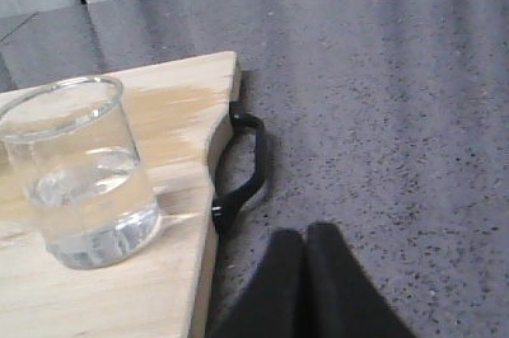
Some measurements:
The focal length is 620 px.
<question>From this vantage point, how far off is the black handle at (243,168)?</question>
<answer>Approximately 318 millimetres</answer>
<question>how much do we shift the wrist sideways to center the fingers on the black handle at (243,168)</question>
<answer>Left: 32 millimetres</answer>
